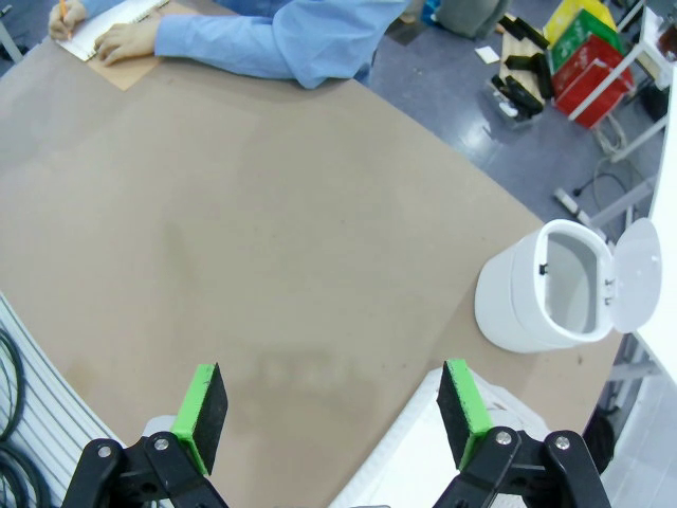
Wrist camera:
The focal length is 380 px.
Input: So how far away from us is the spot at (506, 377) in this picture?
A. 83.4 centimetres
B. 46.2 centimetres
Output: B
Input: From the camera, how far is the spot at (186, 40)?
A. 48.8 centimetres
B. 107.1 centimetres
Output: A
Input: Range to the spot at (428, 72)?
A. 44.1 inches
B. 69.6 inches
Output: B
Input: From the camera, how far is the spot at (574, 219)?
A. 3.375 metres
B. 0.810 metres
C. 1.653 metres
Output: C
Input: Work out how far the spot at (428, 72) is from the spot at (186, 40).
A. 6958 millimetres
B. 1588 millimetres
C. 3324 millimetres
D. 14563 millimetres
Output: B
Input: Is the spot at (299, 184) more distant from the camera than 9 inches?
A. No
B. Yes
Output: B
